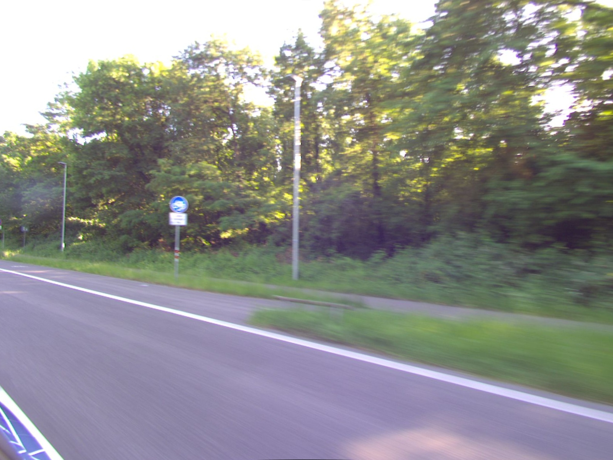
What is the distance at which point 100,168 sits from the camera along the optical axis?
2684cm

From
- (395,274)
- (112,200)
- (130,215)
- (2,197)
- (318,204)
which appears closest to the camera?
(395,274)

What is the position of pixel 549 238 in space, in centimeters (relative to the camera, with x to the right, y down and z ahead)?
(736, 24, 1150)

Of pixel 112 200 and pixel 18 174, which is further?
pixel 18 174

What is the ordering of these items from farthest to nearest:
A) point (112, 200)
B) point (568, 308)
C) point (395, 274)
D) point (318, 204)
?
point (112, 200) → point (318, 204) → point (395, 274) → point (568, 308)

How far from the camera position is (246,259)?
1983 cm

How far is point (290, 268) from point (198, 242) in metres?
14.0

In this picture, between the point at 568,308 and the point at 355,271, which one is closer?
the point at 568,308

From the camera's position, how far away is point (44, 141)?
3955 cm

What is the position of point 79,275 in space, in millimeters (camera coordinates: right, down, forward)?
(-10936, 2118, 18510)

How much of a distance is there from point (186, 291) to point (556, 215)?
11882 millimetres

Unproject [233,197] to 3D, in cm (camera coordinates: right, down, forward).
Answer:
(-447, -192, 2368)

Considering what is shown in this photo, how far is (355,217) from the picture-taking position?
55.9 ft

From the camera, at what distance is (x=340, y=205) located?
57.6ft

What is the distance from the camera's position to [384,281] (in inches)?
546

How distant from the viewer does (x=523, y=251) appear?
11.8 metres

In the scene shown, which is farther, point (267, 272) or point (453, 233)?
point (267, 272)

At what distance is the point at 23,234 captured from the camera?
145 ft

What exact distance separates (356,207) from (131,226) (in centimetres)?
1824

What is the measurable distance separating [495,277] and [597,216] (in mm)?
4108

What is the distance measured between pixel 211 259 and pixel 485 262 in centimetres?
1517

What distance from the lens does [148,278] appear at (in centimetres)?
1488

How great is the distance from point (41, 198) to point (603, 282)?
4807cm
